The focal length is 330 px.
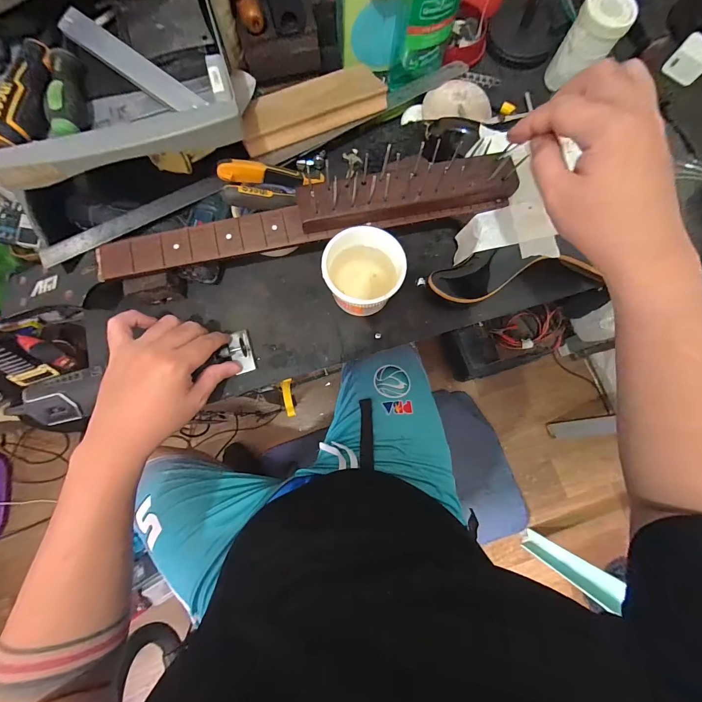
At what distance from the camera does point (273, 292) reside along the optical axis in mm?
442

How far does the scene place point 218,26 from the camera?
40.7cm

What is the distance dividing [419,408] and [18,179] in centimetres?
57.3

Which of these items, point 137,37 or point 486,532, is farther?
point 486,532

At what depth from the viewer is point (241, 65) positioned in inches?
18.05

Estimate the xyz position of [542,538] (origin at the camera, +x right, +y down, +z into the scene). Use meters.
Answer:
(0.585, 0.572, 1.004)

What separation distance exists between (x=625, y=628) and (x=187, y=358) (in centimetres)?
48.0

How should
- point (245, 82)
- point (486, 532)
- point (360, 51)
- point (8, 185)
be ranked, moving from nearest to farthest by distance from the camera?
1. point (8, 185)
2. point (245, 82)
3. point (360, 51)
4. point (486, 532)

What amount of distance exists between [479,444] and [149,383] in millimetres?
1099

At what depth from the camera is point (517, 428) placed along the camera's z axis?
114.4 centimetres

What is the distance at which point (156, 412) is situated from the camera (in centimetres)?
32.5

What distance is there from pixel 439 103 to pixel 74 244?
523mm

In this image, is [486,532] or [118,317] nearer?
[118,317]

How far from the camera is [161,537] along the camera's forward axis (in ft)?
1.80

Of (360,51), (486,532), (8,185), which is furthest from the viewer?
(486,532)

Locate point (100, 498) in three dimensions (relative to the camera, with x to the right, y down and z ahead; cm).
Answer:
(-22.9, 13.6, 30.2)

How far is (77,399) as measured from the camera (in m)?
0.36

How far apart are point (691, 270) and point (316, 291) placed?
1.176 ft

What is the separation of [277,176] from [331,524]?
0.42 meters

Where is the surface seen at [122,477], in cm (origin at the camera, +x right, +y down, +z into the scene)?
(-21.8, 12.1, 31.5)

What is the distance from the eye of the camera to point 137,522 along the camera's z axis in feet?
1.86

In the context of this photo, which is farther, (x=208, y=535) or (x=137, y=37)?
(x=208, y=535)

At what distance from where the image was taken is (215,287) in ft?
1.45
